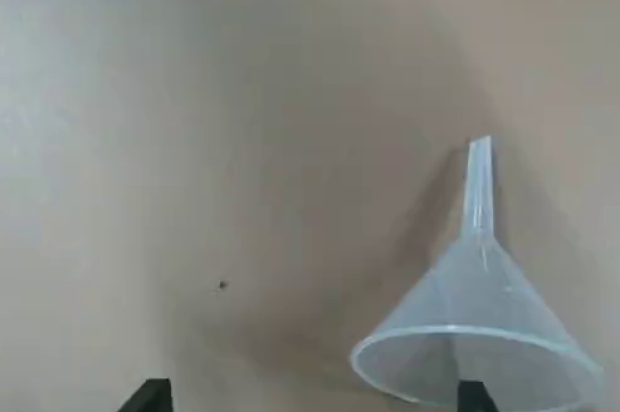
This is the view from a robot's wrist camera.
### what correction lines the end effector up with the funnel? horizontal and vertical
No need to be exact.
right 6 cm; up 1 cm

### Along the direction of approach, how far does the funnel lie ahead of the tips? No need to be exact.
4 cm

